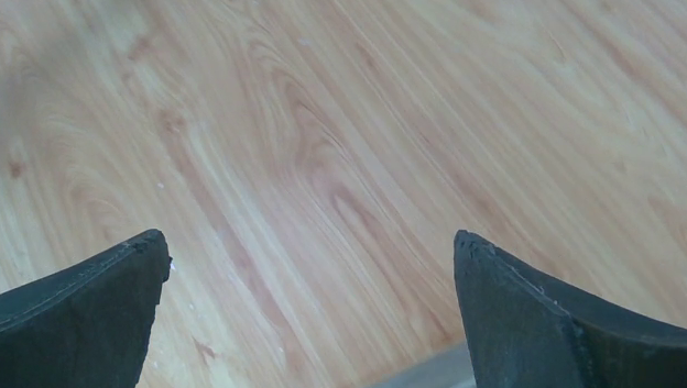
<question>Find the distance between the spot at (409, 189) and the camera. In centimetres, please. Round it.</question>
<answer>36 centimetres</answer>
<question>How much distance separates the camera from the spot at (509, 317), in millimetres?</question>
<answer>101 millimetres</answer>
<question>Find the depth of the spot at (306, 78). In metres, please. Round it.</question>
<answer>0.40 metres</answer>
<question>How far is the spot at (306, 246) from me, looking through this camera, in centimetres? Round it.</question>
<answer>37 centimetres</answer>
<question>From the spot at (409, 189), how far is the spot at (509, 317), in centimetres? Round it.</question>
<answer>26 centimetres</answer>
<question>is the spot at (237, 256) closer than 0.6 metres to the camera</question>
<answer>yes</answer>
